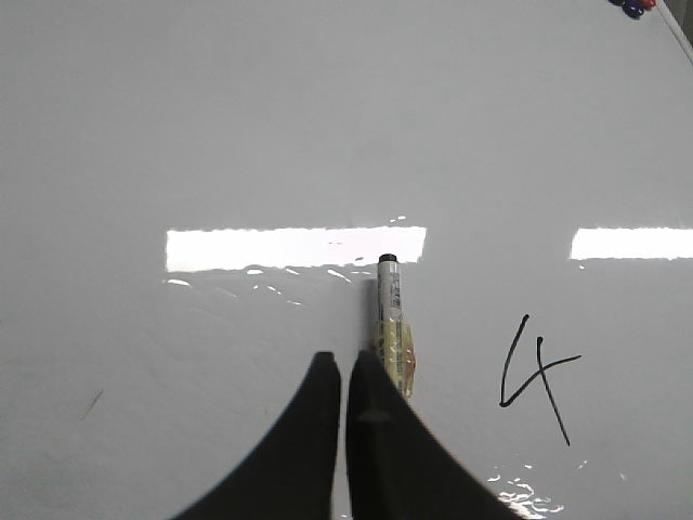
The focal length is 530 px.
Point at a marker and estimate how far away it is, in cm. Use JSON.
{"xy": [393, 333], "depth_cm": 34.1}
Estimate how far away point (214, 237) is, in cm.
35.7
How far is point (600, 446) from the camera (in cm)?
38.2
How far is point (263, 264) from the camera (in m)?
0.360
